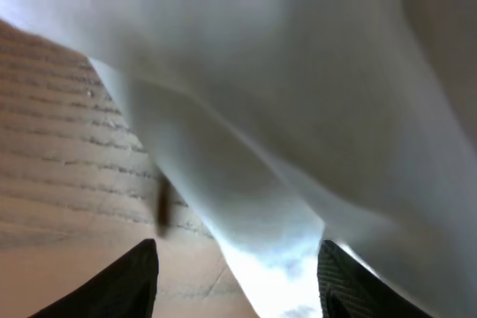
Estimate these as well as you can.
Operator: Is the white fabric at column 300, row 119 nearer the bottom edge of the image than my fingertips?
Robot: no
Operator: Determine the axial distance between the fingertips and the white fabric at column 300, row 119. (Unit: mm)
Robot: 6 mm
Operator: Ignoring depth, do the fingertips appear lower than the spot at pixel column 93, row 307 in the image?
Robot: no
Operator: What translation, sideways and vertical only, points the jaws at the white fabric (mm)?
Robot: right 18 mm and up 47 mm
